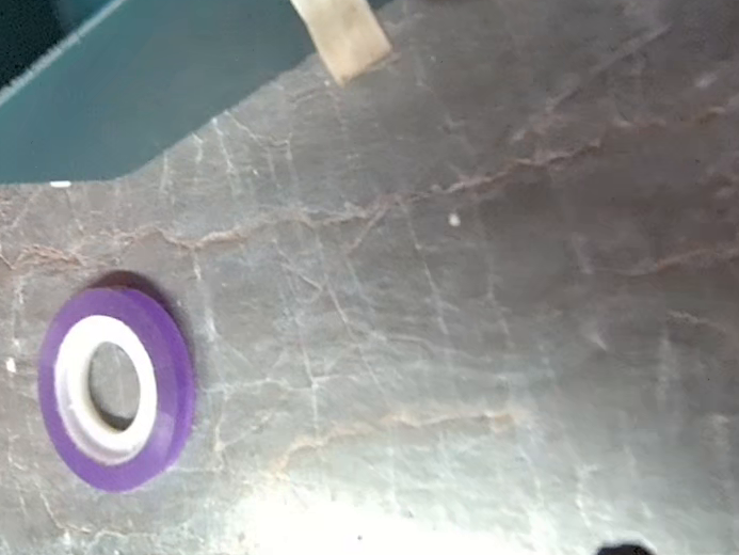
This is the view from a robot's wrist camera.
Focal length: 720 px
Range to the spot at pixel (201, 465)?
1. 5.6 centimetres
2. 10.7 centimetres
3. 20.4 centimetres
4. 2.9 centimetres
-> 3. 20.4 centimetres
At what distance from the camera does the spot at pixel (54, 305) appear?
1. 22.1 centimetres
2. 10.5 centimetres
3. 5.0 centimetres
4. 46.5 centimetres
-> 1. 22.1 centimetres
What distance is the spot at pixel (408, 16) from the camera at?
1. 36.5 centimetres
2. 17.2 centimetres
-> 2. 17.2 centimetres
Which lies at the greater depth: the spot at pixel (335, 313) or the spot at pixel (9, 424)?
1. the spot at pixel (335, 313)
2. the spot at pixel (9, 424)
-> 2. the spot at pixel (9, 424)
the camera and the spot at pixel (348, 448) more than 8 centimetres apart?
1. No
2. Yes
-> 2. Yes
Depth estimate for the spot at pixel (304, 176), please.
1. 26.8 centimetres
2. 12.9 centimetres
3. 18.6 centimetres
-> 3. 18.6 centimetres
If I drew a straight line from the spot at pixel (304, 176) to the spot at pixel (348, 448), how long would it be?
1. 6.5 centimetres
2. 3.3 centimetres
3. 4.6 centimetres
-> 1. 6.5 centimetres
